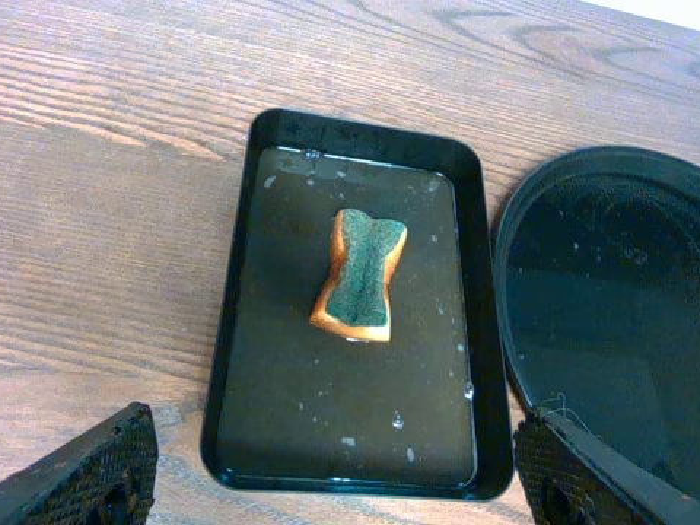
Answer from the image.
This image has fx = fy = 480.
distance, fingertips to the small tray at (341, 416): 23 centimetres.
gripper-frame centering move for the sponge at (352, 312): Right: 1 centimetre and down: 10 centimetres.
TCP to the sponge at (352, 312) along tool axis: 20 centimetres.
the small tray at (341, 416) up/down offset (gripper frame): Down: 16 centimetres.
